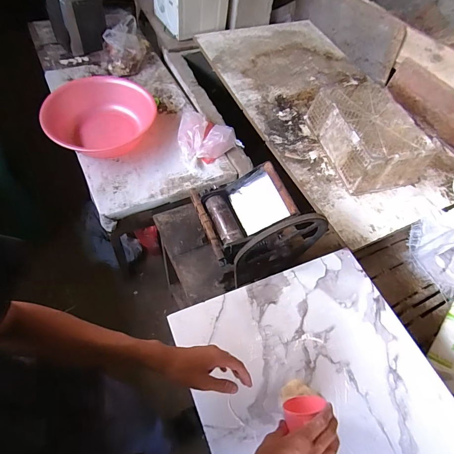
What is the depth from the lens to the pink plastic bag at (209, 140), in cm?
128.0
